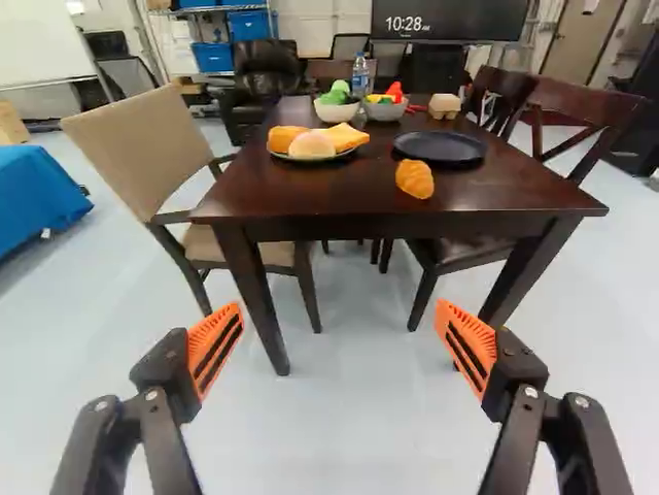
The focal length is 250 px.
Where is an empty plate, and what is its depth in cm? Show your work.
Position in the image: (443, 147)
Edge pixels: (393, 150), (485, 150)
Size in pixels = 485 - 393 = 92 px
Real size: about 25.4 cm
Distance from the camera = focal length * real size / size in pixels = 250 * 25.4 / 92 = 69.0 cm
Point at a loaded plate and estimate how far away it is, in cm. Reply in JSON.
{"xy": [307, 160], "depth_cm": 59.7}
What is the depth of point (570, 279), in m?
1.282
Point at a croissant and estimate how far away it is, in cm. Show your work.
Position in the image: (415, 178)
Edge pixels: (395, 179), (434, 179)
Size in pixels = 434 - 395 = 39 px
Real size: about 7.3 cm
Distance from the camera = focal length * real size / size in pixels = 250 * 7.3 / 39 = 46.8 cm
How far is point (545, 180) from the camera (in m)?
0.537
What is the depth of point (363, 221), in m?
0.452
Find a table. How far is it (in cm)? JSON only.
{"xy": [283, 198], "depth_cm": 47.1}
